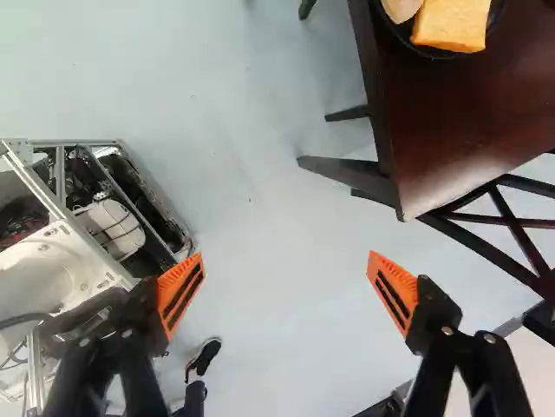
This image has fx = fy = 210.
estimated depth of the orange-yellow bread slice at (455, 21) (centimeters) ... 25.9
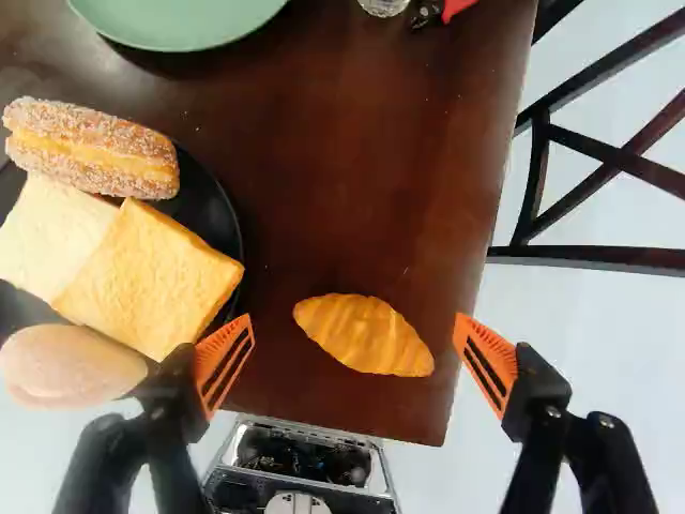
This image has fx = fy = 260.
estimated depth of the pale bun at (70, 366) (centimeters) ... 18.6
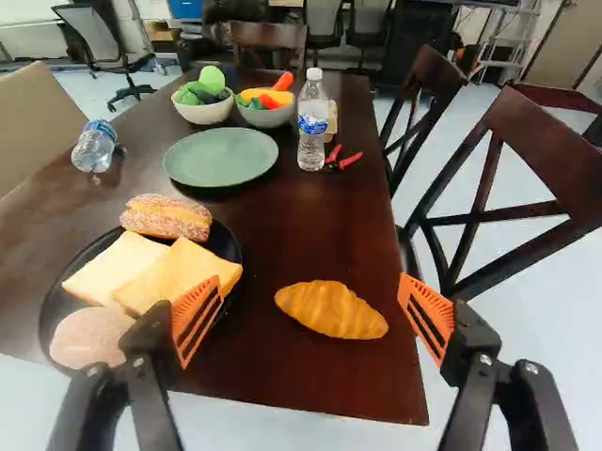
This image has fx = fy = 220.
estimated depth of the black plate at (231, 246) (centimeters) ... 35.0
